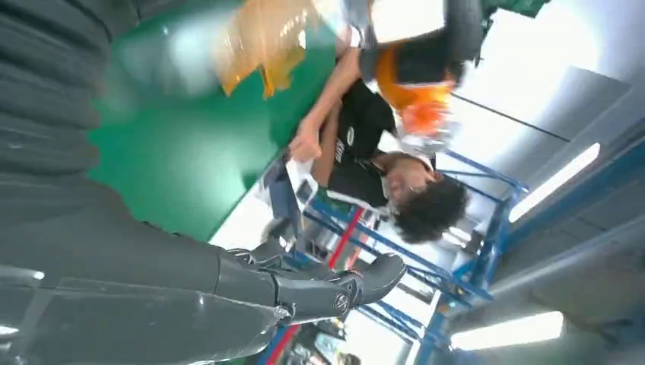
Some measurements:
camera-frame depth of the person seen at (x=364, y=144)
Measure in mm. 1154 millimetres
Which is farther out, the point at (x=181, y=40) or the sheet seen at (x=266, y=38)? the sheet seen at (x=266, y=38)
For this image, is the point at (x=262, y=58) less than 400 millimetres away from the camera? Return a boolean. false
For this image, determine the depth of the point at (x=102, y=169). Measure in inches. 16.3 inches
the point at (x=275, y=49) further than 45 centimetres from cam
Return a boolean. true
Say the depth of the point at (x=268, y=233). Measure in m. 1.161 metres
